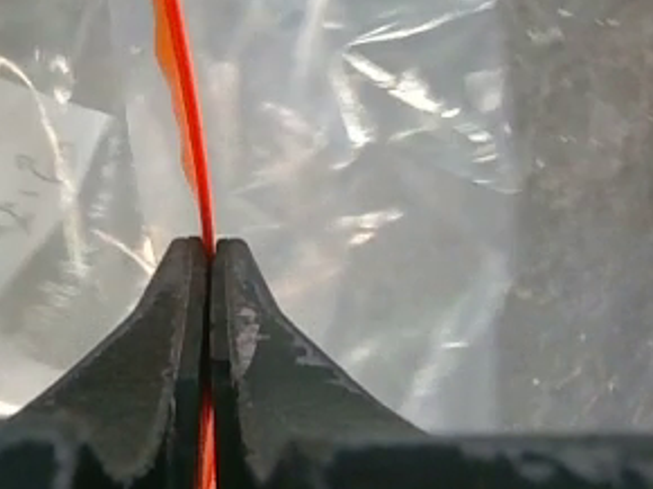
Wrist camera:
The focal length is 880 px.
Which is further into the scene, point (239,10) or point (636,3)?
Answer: point (636,3)
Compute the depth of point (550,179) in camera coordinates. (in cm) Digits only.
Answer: 52.2
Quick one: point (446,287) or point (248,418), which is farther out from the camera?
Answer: point (446,287)
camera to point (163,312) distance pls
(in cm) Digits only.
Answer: 10.5
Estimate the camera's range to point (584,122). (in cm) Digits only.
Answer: 53.6
